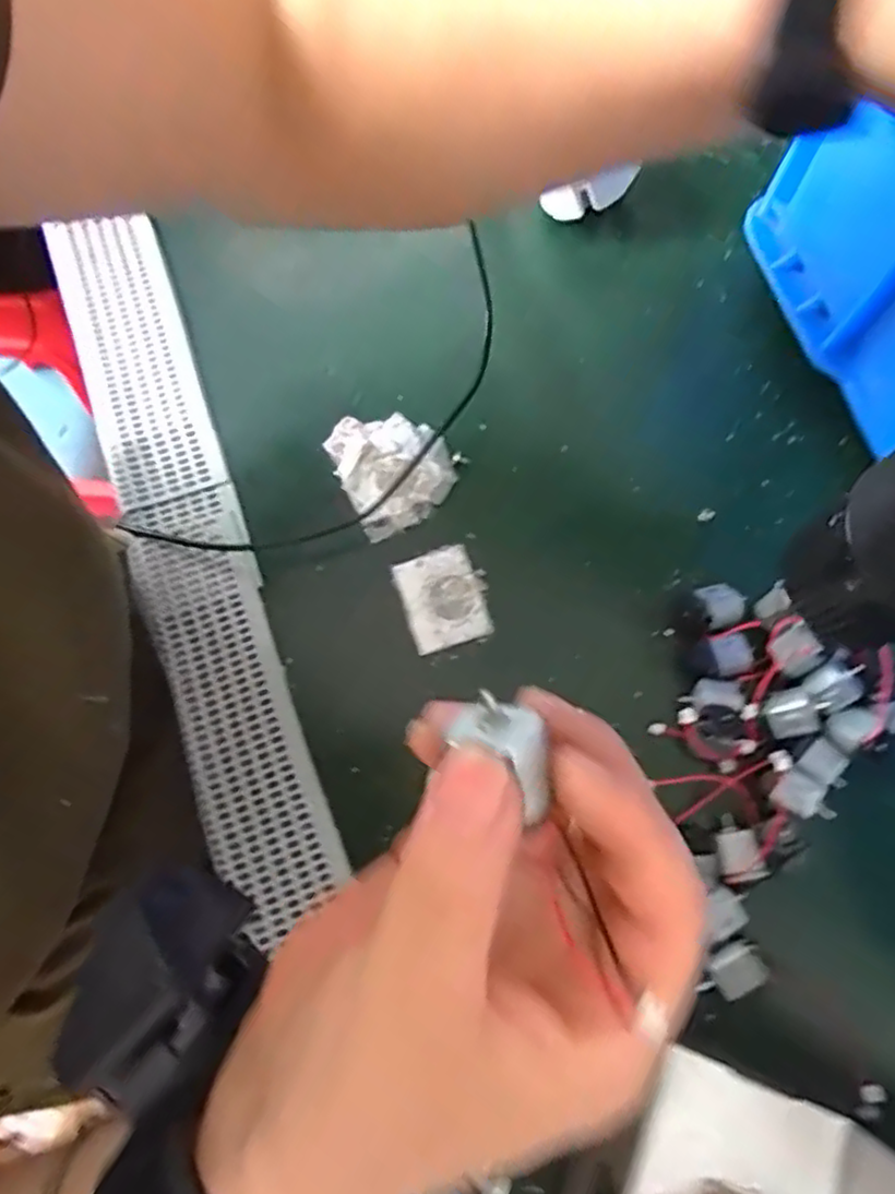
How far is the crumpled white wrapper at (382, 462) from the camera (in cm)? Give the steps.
Edges: (345, 416), (405, 530)
Physical size ~ 6.4 cm
Size in pixels = sqrt((405 - 345)**2 + (530 - 416)**2) = 129 px
Focal length ~ 720 px
Distance = focal length * physical size / size in pixels = 720 * 6.4 / 129 = 35.7 cm
